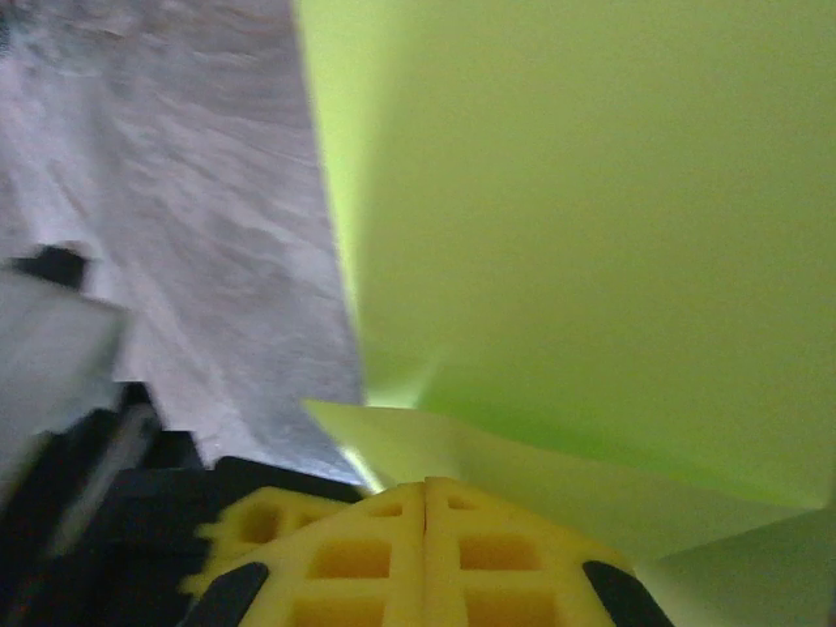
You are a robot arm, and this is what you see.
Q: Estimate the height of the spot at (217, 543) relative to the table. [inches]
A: 1.8 in
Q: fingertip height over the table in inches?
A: 0.8 in
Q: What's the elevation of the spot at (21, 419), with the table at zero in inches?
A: 2.8 in
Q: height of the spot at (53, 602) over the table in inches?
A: 2.9 in
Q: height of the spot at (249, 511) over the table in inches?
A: 1.4 in
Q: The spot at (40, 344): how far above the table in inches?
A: 2.6 in
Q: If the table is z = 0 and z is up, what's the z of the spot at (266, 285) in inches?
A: 0.0 in
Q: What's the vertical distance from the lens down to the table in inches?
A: 2.9 in
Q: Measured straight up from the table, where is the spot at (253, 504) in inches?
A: 1.3 in
